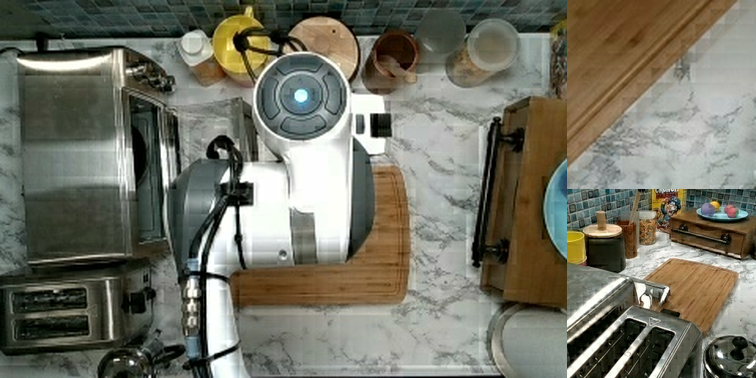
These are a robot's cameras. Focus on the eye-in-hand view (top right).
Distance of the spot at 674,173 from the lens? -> 0.502 metres
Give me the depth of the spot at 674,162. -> 0.502 metres
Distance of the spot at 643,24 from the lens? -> 0.487 metres
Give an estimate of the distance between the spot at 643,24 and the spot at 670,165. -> 0.127 metres
